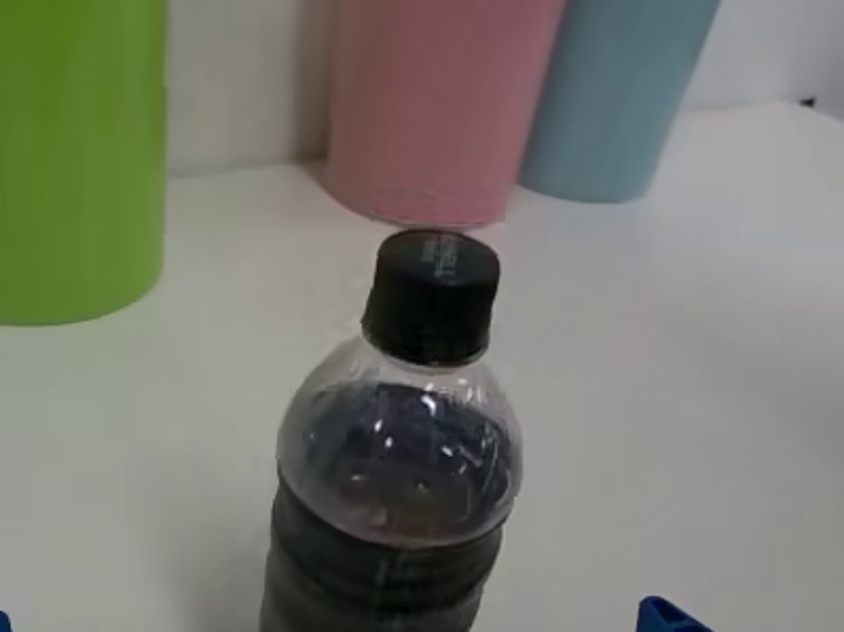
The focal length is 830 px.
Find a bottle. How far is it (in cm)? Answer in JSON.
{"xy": [398, 478], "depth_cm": 20.6}
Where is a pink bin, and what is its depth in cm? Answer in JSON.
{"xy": [447, 17], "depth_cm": 52.1}
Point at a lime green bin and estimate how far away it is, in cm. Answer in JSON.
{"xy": [13, 41], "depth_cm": 36.8}
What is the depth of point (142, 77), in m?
0.422
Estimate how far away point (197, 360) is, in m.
0.455
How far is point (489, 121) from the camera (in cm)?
56.9
